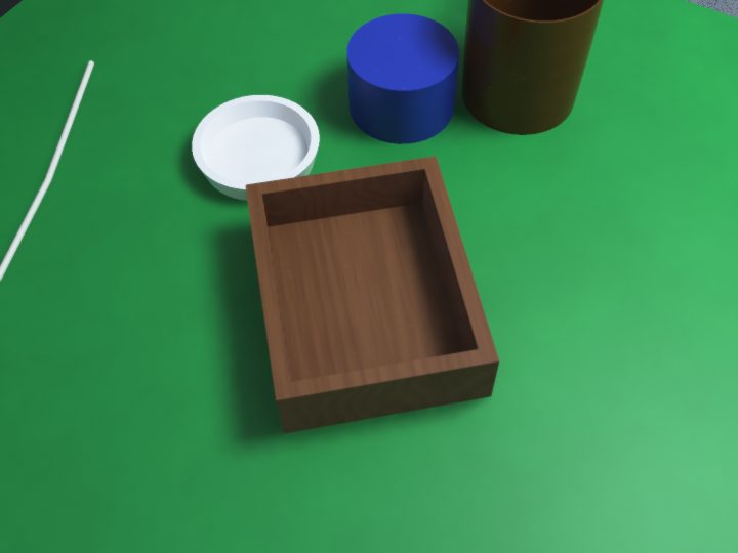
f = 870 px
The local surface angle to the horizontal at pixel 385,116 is 90 deg.
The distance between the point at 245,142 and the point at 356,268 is 11.2 centimetres.
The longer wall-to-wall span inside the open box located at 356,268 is 10.8 centimetres.
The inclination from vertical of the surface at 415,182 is 0 deg.
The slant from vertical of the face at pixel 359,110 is 0 deg.
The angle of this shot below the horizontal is 56 deg.
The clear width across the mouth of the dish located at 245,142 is 6.2 centimetres.
